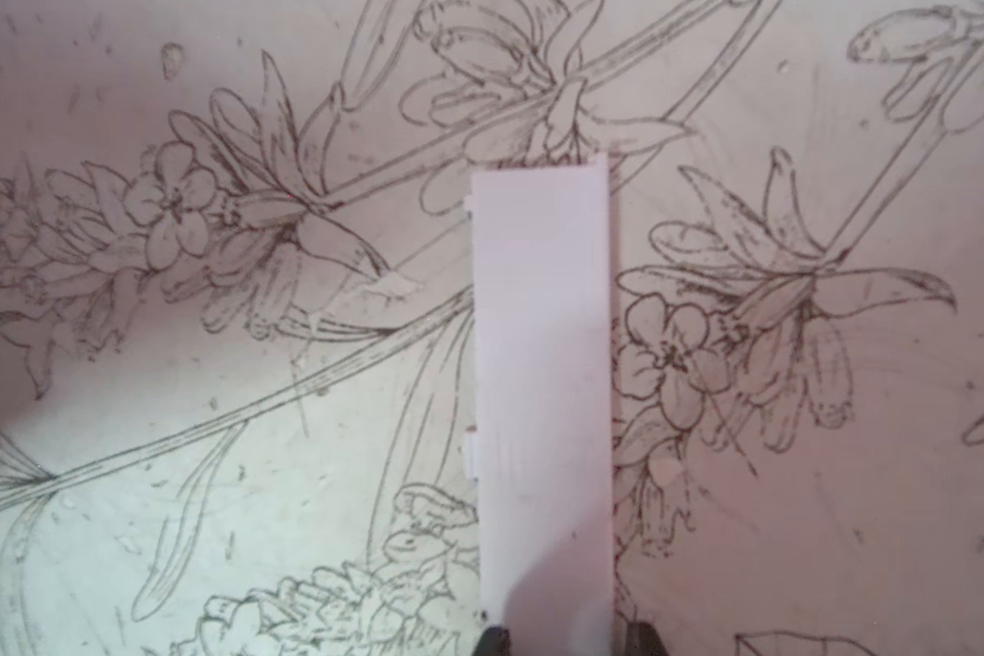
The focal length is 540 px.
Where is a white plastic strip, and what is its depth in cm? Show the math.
Position in the image: (541, 210)
Edges: (475, 450), (610, 448)
Size in pixels = √((610 - 475)² + (450 - 448)²) = 135 px
Actual size ≈ 2.5 cm
Depth = focal length × actual size / size in pixels = 540 × 2.5 / 135 = 10.0 cm
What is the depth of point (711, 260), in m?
0.094
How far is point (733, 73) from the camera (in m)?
0.092
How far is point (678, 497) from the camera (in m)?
0.096
